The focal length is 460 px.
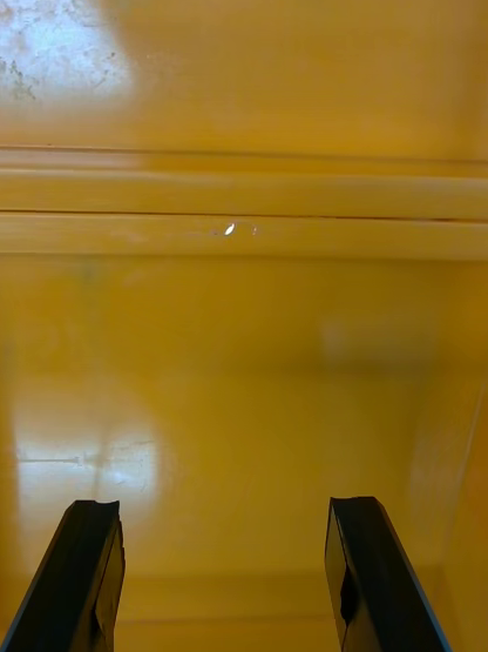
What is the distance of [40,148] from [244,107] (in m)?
0.098

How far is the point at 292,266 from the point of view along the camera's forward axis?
239mm

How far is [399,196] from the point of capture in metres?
0.166

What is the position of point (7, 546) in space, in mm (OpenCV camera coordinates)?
(-151, 141, 296)

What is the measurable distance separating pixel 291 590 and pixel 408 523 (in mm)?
92

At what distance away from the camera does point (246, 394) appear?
0.264 m

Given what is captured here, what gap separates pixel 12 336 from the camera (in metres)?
0.241

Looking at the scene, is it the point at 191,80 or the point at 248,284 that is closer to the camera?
the point at 191,80

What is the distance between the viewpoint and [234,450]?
27.8 cm

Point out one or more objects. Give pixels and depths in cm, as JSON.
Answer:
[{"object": "yellow bin", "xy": [242, 403], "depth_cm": 26.6}]

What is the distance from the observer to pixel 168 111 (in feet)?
0.678

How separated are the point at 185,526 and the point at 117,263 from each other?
0.569 feet

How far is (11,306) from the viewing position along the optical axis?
235 mm

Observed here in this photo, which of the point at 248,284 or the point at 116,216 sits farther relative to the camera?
the point at 248,284

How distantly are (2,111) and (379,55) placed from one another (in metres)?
0.175

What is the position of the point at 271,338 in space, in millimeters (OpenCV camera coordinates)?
(15, 7, 253)

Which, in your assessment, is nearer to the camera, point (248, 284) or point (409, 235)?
point (409, 235)

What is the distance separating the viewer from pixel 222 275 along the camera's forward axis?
238 millimetres
